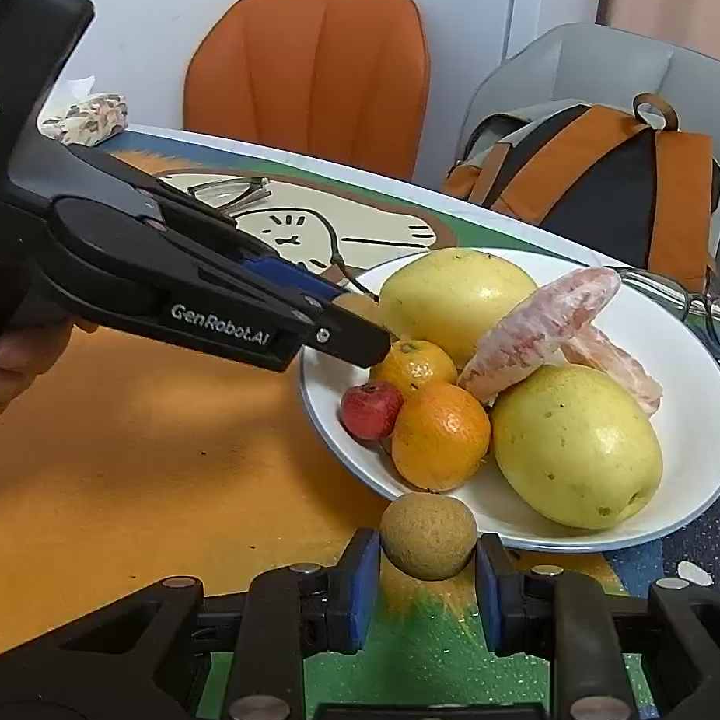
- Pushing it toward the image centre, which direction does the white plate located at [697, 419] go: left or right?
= left
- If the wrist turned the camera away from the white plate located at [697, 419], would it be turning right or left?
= left
